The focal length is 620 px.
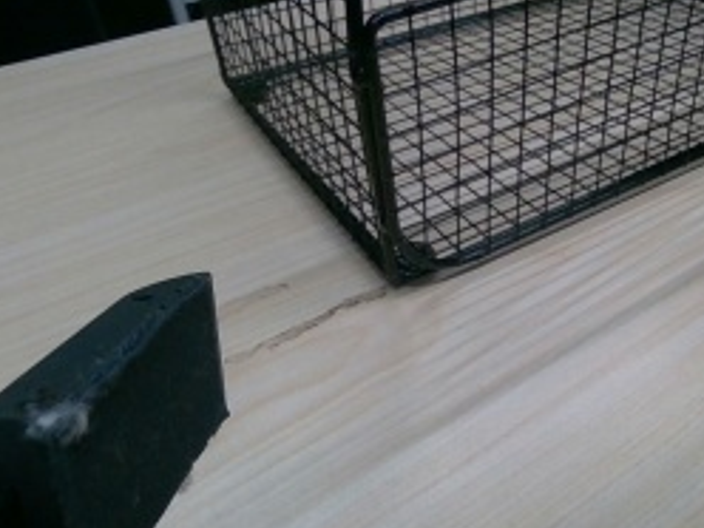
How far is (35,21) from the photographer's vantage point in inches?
68.82

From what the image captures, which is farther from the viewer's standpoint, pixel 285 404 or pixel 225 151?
pixel 225 151

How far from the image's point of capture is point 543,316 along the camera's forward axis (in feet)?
0.662

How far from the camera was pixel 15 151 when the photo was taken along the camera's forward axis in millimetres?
339

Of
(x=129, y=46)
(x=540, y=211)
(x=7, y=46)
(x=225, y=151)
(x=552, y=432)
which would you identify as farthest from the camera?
(x=7, y=46)

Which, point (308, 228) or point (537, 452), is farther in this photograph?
point (308, 228)

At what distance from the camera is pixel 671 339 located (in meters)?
0.186

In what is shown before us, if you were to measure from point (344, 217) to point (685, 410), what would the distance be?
14.3 cm

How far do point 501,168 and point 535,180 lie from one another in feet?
0.073

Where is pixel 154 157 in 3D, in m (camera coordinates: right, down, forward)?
(-0.095, -0.052, 0.319)

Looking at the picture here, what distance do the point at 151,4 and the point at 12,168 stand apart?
173.0cm

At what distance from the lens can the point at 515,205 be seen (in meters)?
0.247

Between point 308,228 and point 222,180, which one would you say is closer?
point 308,228

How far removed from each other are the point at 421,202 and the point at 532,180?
0.158 ft

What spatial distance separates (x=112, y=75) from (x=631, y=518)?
1.264 feet

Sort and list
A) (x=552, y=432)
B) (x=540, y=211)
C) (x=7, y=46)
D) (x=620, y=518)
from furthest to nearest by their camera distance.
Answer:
(x=7, y=46) > (x=540, y=211) > (x=552, y=432) > (x=620, y=518)

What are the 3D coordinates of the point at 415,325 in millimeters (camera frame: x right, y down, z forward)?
(22, 21, 207)

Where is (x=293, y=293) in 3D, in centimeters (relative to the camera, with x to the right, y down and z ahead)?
(-2.0, 1.1, 22.8)

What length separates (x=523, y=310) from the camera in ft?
0.674

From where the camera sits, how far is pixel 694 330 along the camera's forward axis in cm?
18.7

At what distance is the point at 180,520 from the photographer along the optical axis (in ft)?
0.547

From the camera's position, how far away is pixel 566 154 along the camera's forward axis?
272mm

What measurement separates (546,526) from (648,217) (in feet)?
0.459
